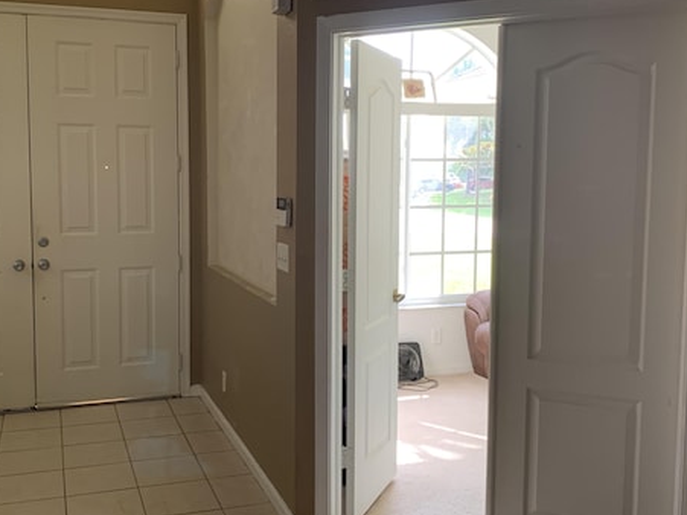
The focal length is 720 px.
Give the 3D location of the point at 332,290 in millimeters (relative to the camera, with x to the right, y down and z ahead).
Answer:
(-42, 122, 2732)

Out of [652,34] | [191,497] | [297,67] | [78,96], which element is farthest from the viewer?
[78,96]

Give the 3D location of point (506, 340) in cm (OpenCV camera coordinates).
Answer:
(56, 29, 257)

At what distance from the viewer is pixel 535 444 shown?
2593 millimetres

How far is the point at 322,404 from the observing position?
2785 millimetres

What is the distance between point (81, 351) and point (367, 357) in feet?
7.09

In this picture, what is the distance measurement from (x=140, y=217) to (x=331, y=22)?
2226mm

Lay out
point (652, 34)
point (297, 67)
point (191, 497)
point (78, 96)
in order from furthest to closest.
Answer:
point (78, 96)
point (191, 497)
point (297, 67)
point (652, 34)

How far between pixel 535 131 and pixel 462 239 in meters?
2.99

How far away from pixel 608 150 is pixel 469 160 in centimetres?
298

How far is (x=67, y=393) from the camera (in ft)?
14.2

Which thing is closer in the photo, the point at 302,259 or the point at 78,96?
the point at 302,259

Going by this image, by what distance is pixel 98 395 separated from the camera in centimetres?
441

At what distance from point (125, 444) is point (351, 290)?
1736mm

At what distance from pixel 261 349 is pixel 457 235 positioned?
2.48 metres

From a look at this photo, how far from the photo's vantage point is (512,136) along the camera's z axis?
248 cm

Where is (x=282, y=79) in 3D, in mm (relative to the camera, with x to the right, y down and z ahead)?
(-244, -709, 2862)

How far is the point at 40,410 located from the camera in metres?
4.27

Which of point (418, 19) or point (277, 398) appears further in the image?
point (277, 398)

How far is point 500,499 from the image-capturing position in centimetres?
266

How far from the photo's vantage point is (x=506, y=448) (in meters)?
2.63

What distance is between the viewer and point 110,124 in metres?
4.23

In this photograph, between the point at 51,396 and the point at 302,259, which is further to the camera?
the point at 51,396
